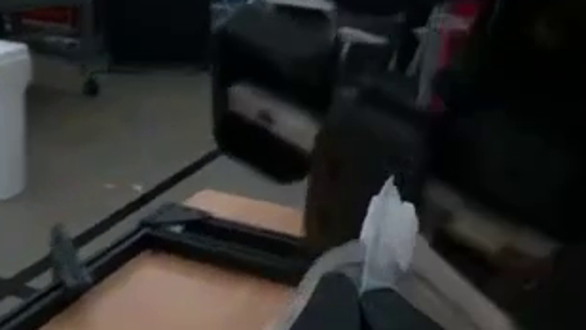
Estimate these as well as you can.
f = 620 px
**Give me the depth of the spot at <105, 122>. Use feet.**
11.8 feet

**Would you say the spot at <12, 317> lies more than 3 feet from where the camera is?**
No

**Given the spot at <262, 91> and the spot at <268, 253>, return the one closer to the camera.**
The spot at <262, 91>

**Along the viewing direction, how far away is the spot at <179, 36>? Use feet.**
15.4 feet

